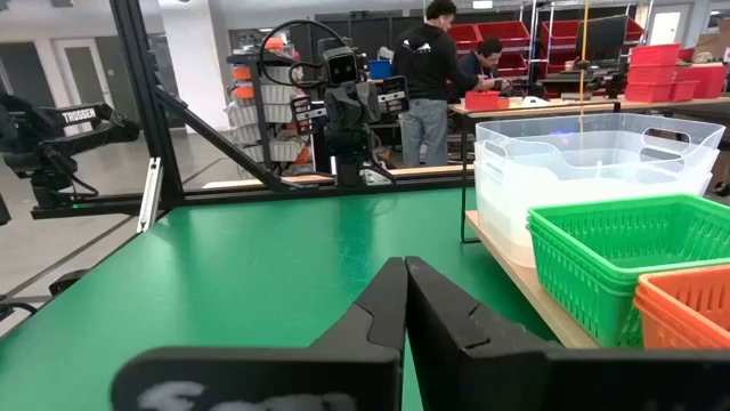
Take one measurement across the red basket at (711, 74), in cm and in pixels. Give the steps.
Actual size ≈ 20.6 cm
Edges: (701, 66), (701, 97)
Size in pixels = 97 - 66 = 31 px
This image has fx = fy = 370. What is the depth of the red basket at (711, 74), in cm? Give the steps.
Distance = focal length × actual size / size in pixels = 370 × 20.6 / 31 = 245.9 cm
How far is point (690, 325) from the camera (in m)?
0.181
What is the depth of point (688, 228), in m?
0.328
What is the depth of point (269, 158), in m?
3.119
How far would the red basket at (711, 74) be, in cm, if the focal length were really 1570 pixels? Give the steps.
Distance = focal length × actual size / size in pixels = 1570 × 20.6 / 31 = 1043.3 cm
